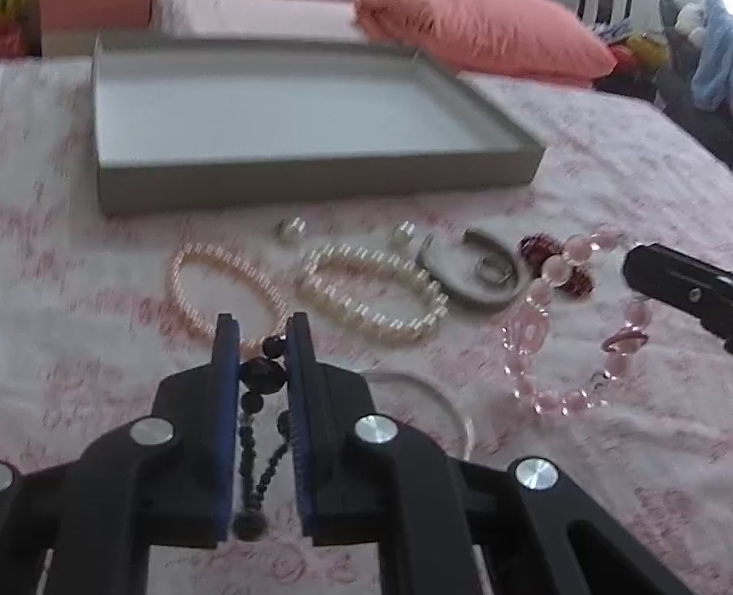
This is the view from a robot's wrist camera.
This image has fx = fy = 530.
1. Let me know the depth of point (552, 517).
Point (552, 517) has a depth from the camera of 6 cm.
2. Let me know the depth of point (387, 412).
Point (387, 412) has a depth from the camera of 23 cm.
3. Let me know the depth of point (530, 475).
Point (530, 475) has a depth from the camera of 7 cm.
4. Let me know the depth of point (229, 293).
Point (229, 293) has a depth from the camera of 25 cm.
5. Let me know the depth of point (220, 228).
Point (220, 228) has a depth from the camera of 28 cm.
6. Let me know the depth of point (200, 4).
Point (200, 4) has a depth from the camera of 141 cm.
